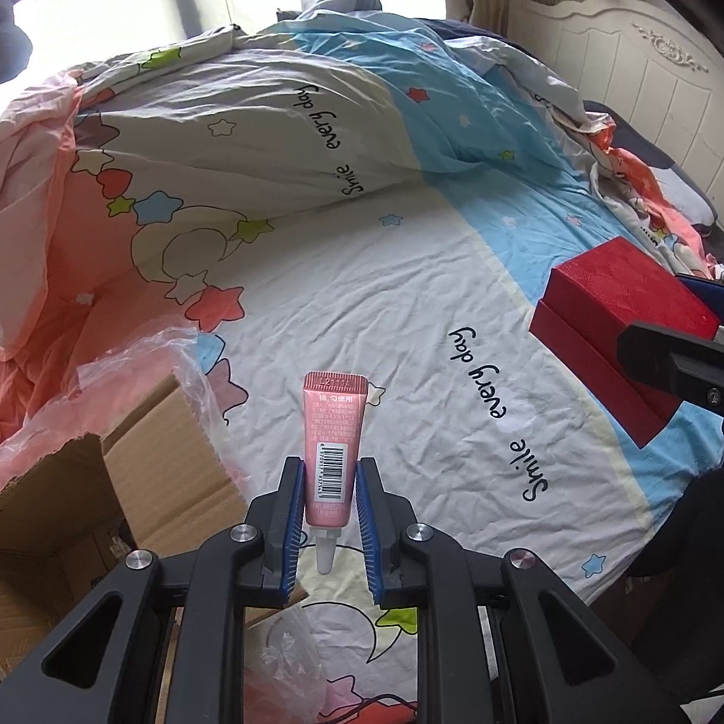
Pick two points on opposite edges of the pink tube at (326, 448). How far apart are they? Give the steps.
Actual size ~ 6.3 cm
Opposite edges: (314, 538), (337, 372)
Size in the image = sqrt((337 - 314)**2 + (538 - 372)**2) = 168 px
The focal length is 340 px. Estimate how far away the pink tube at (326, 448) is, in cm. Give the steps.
Distance = focal length * actual size / size in the image = 340 * 6.3 / 168 = 12.8 cm
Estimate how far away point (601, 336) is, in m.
0.089
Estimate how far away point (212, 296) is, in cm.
43.6
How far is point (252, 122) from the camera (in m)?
0.350
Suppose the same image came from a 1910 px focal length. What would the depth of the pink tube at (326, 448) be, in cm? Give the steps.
Distance = focal length * actual size / size in the image = 1910 * 6.3 / 168 = 71.6 cm
